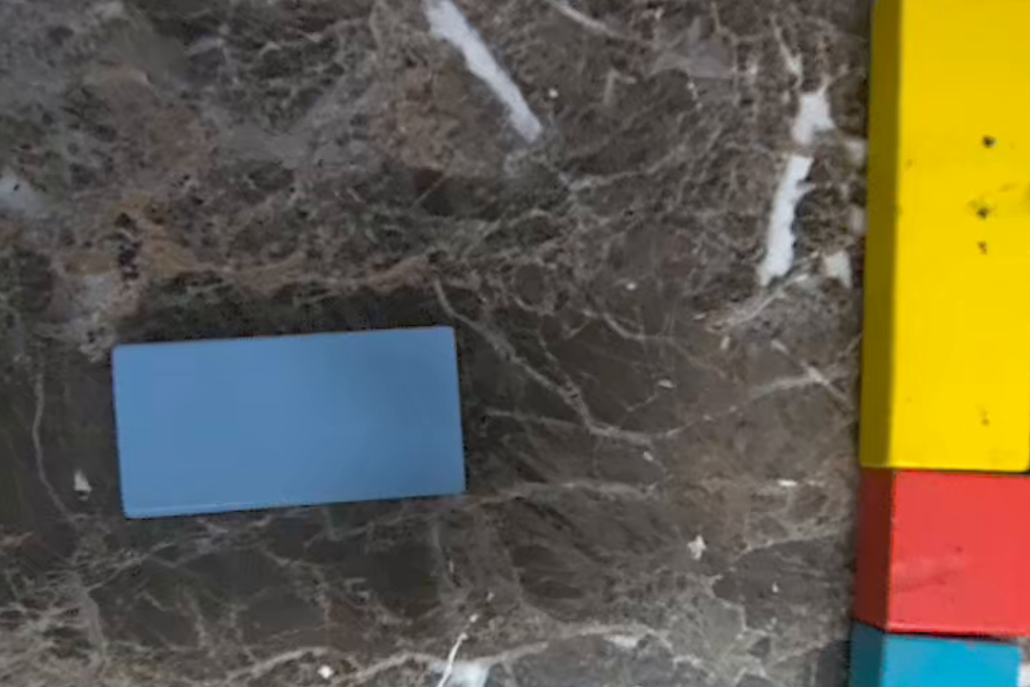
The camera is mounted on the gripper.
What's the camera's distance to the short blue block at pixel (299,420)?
162 mm
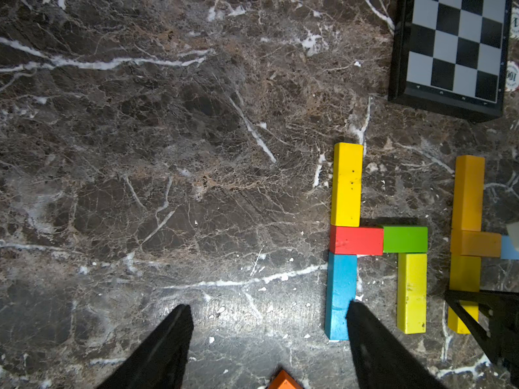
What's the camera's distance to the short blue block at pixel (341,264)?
246 mm
